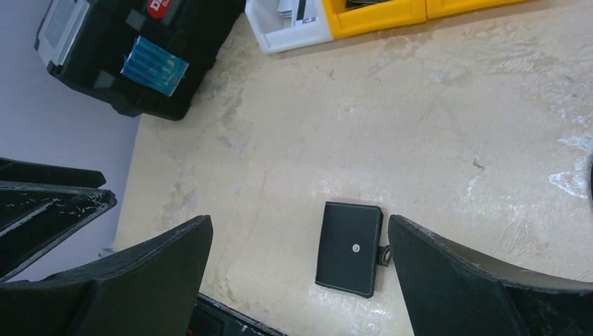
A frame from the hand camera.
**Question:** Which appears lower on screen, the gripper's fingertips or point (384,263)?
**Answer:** Point (384,263) is lower in the image.

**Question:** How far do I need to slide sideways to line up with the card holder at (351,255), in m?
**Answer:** It comes to 0.061 meters right.

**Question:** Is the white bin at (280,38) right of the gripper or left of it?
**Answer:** Left.

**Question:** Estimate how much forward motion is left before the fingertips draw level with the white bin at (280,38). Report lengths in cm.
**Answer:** Close to 36.5 centimeters.

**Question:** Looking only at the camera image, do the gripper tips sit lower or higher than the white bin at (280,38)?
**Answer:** In the camera image, the gripper tips appear lower than the white bin at (280,38).

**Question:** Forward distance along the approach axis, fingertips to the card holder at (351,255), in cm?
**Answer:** Approximately 9.6 centimeters.

